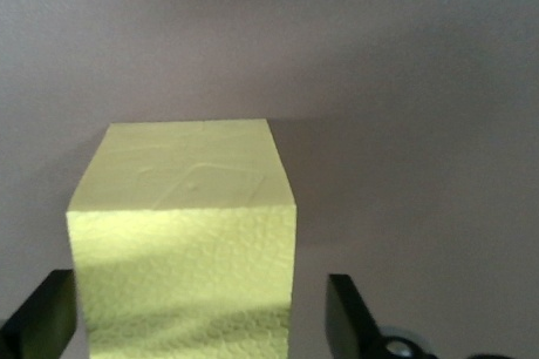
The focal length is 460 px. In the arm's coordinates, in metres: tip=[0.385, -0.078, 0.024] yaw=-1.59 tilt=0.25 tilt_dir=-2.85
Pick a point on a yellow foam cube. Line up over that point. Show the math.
Yellow foam cube: at (184, 245)
Where the gripper would land: (201, 298)
Error right in the image ~ -0.003 m
Error up in the image ~ 0.044 m
Image right, in the arm's axes = (cos(yaw), sin(yaw)) = (cos(-1.59), sin(-1.59)) = (-0.019, -1.000)
Image up, in the arm's axes = (-sin(yaw), cos(yaw)) = (1.000, -0.019)
Move = error right * image right + error up * image up = -0.003 * (-0.019, -1.000) + 0.044 * (1.000, -0.019) = (0.044, 0.002) m
New position = tip + move = (0.385, -0.078) + (0.044, 0.002) = (0.429, -0.076) m
Distance to move = sqrt(0.044**2 + 0.002**2) = 0.044 m
Lined up before the move (within 0.02 m)? 0.044 >= 0.02, so no
